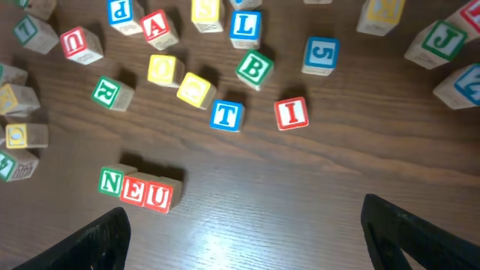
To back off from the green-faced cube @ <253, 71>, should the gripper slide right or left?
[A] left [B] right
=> [A]
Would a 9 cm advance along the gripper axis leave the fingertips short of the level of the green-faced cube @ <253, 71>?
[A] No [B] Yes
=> [B]
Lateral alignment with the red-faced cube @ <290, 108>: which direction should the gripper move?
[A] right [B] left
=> [A]
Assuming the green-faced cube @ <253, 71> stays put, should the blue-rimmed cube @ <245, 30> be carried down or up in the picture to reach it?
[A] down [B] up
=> [A]
